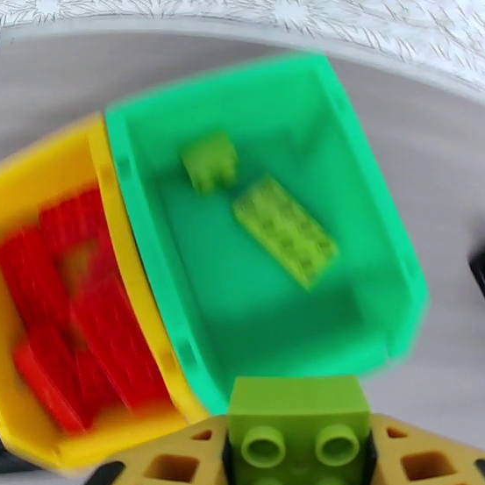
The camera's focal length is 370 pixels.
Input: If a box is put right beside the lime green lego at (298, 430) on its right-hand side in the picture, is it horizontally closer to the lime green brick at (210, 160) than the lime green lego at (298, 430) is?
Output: no
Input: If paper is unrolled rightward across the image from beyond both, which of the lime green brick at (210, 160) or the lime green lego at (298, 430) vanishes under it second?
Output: the lime green lego
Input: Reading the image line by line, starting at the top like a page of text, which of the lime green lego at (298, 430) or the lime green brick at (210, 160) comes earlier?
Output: the lime green brick
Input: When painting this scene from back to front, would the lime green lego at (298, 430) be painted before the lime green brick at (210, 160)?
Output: no
